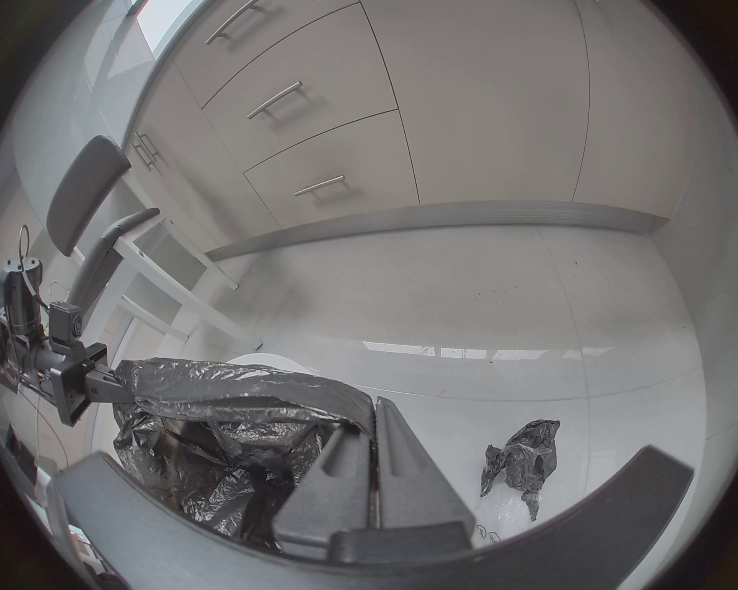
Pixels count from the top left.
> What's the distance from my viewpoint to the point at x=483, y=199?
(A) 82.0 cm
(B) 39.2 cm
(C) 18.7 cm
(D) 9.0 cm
B
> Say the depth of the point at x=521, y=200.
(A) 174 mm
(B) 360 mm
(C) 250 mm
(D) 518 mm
B
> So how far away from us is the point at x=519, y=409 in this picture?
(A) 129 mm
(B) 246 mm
B
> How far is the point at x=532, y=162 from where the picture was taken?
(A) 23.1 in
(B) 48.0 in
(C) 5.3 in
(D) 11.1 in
D
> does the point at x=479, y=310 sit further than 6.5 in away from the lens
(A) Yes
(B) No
A
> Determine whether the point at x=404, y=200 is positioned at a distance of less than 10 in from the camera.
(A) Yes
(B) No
B
